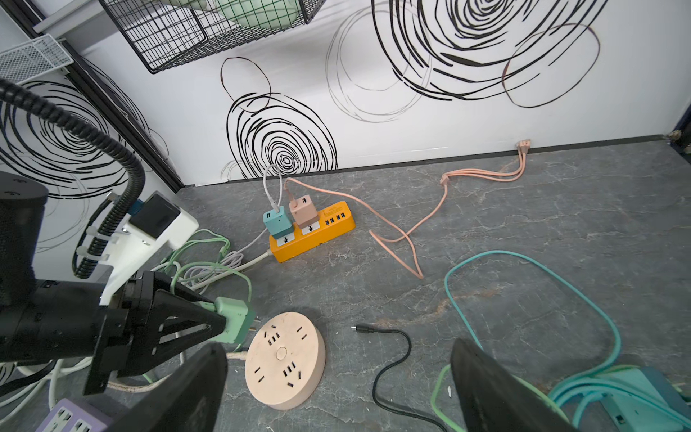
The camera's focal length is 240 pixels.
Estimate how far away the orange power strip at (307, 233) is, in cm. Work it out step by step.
Real size ≈ 15.7 cm
Edges: (271, 251), (351, 213)
Size in pixels = √((351 - 271)² + (251 - 213)²) = 89 px
Depth = focal length × real size / size in pixels = 240 × 15.7 / 89 = 42.3 cm
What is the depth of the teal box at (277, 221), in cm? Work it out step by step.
Real size ≈ 5.0 cm
Edges: (271, 209), (284, 235)
Size in pixels = √((284 - 271)² + (235 - 209)²) = 29 px
Depth = focal length × real size / size in pixels = 240 × 5.0 / 29 = 41.4 cm
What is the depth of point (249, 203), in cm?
60.9
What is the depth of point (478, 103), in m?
0.45
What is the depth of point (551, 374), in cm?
24.3
